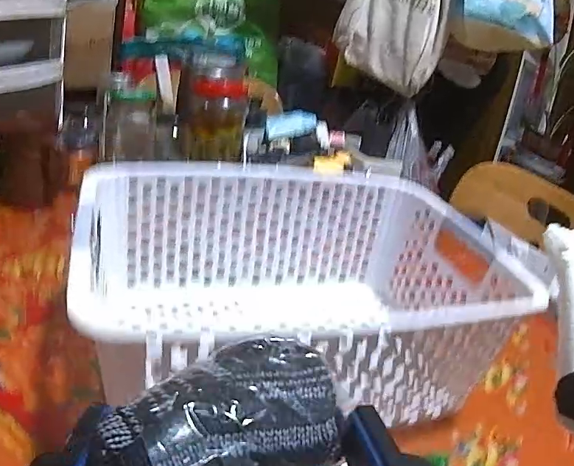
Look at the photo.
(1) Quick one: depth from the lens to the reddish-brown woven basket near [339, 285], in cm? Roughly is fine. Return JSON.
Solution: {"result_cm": null}
